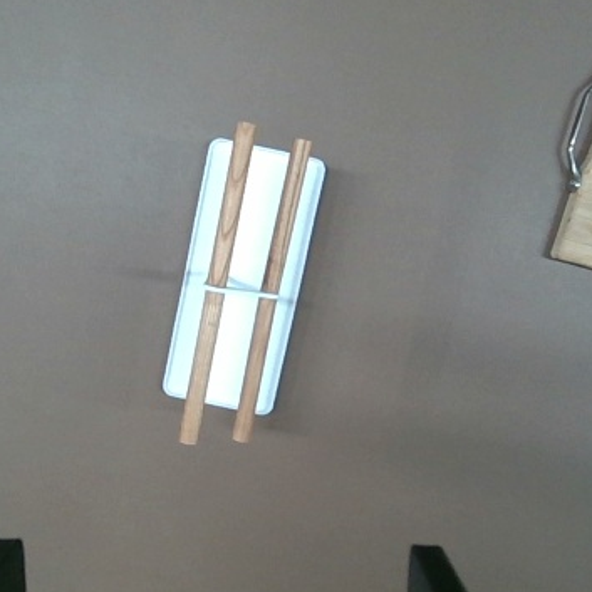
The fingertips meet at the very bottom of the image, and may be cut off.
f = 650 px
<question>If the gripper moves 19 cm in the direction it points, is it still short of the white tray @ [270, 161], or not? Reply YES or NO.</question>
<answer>YES</answer>
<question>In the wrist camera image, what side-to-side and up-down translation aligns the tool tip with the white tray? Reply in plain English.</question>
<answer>Move 2.0 cm right and 17.6 cm up.</answer>
